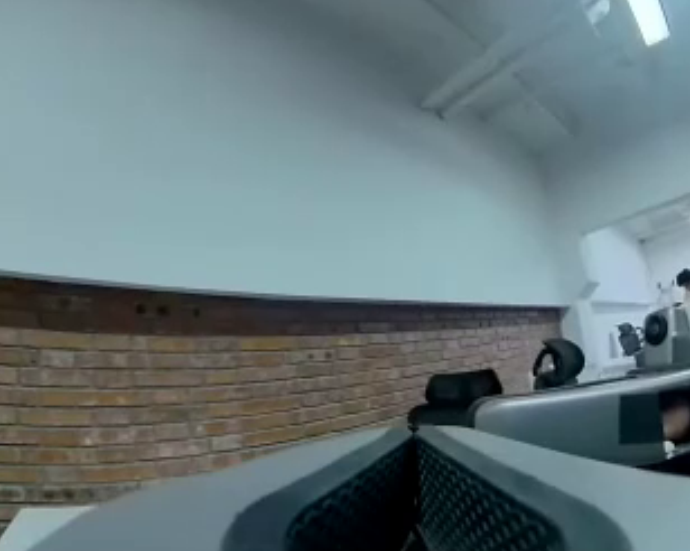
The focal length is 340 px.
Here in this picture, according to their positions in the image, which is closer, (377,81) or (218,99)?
(218,99)

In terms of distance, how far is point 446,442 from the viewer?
3.77 inches

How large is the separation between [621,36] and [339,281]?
9.300 ft

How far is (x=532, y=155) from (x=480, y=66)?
5.810 ft

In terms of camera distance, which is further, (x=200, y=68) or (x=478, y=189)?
(x=478, y=189)

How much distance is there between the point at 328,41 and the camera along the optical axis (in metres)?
1.756

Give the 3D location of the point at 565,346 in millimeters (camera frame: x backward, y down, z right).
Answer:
(-1085, 280, 822)

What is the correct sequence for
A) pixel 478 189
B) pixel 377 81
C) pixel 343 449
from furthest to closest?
1. pixel 478 189
2. pixel 377 81
3. pixel 343 449

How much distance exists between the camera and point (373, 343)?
5.286ft

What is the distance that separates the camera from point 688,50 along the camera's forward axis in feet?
5.169

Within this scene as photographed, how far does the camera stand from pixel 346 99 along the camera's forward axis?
1725 mm

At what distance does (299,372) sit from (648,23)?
288.5 centimetres

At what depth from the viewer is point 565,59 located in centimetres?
203.9

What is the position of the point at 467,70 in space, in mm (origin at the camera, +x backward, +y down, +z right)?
(-1851, -1334, 741)

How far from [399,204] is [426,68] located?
1304mm

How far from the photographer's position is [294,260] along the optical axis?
4.402 feet

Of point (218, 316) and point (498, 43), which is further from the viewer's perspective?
point (498, 43)

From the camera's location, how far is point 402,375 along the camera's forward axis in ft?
5.411

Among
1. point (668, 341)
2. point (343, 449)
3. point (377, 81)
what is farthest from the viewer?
point (377, 81)

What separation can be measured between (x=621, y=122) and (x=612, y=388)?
3.773 metres

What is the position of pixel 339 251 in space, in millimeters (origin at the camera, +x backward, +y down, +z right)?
(-1469, -102, -26)

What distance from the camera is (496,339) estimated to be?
7.107ft

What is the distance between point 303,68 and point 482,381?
180.3 cm
